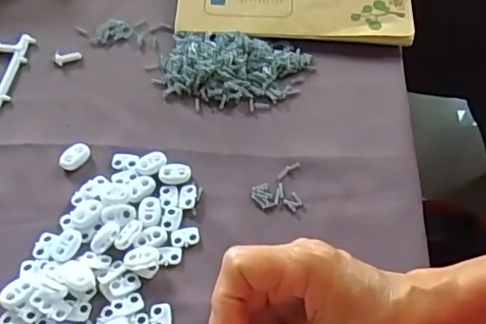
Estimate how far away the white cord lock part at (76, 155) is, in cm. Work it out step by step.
Opposite edges: (59, 166), (89, 147)
Physical size ≈ 2.5 cm
Apparent size = √((89 − 59)² + (166 − 147)²) = 36 px
Focal length ≈ 570 px
Depth = focal length × physical size ÷ apparent size = 570 × 2.5 ÷ 36 = 39.6 cm
